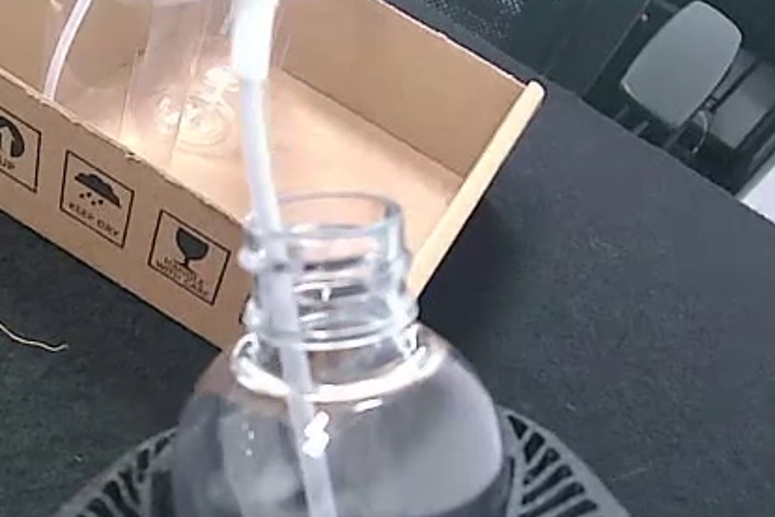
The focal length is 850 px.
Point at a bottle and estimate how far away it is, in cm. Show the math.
Location: (415, 450)
Opposite edges: (174, 472), (508, 472)
Size in the image = 508 − 174 = 334 px
Real size ≈ 4.1 cm
Depth = focal length × real size ÷ size in the image = 850 × 4.1 ÷ 334 = 10.4 cm
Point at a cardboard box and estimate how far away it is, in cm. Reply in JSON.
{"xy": [387, 111], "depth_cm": 33.9}
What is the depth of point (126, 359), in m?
0.236
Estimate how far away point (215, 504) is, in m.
0.099
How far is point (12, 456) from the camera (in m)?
0.208
